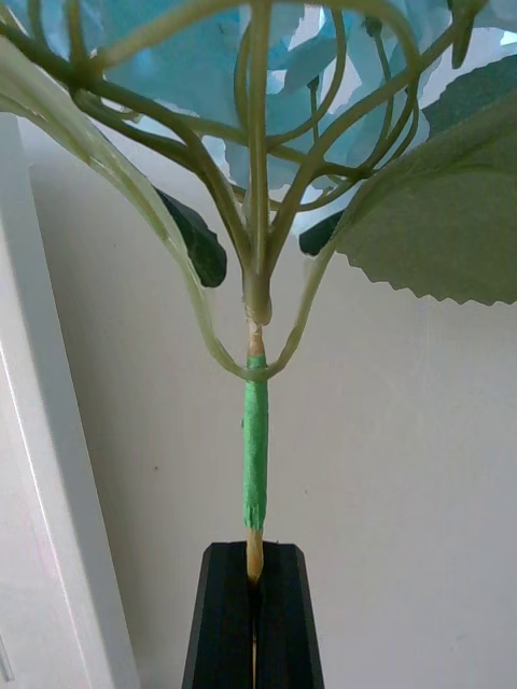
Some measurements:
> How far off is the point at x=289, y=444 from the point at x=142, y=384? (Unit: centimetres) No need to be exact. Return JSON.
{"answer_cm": 8}
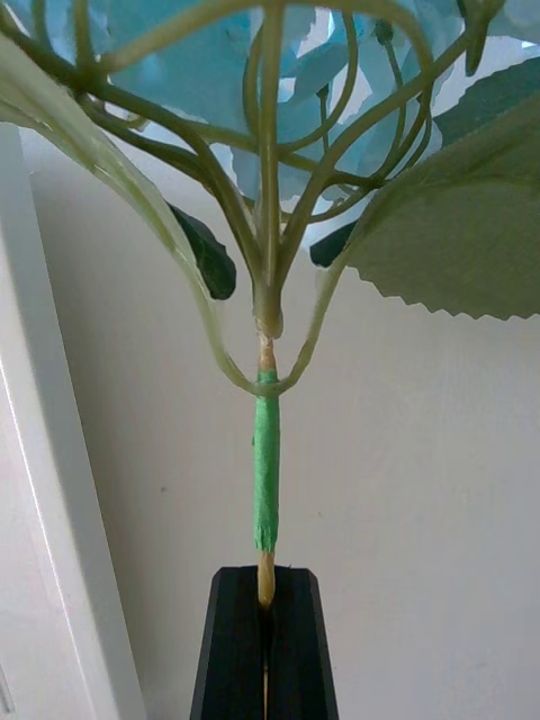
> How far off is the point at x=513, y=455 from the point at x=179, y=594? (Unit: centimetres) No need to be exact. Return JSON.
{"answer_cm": 19}
